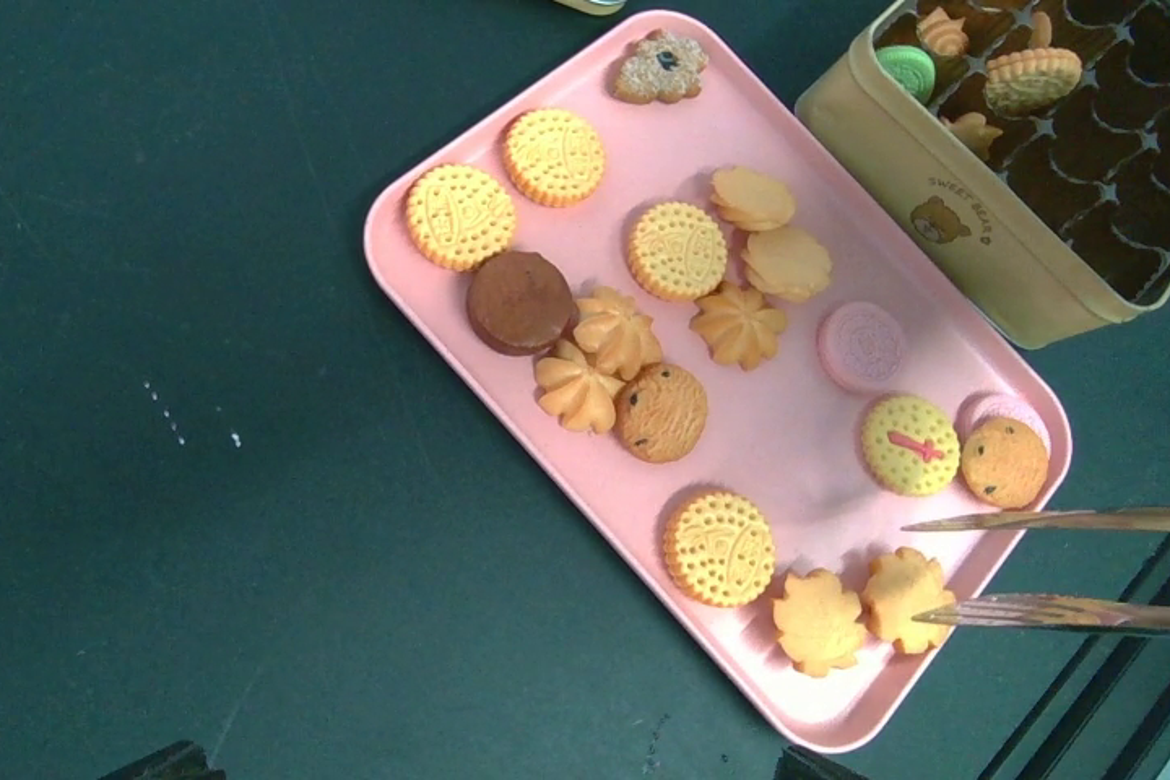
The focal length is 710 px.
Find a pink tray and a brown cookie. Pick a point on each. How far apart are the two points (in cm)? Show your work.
Pink tray: at (775, 454), depth: about 31.8 cm
Brown cookie: at (660, 402), depth: about 29.7 cm
Gap across the image: about 6.2 cm
Depth gap = 31.8 - 29.7 = 2.1 cm
Distance = sqrt(gap across the image^2 + depth gap^2) = sqrt(6.2^2 + 2.1^2) = 6.5 cm
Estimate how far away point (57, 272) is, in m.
0.28
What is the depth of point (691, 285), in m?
0.32
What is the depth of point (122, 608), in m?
0.26
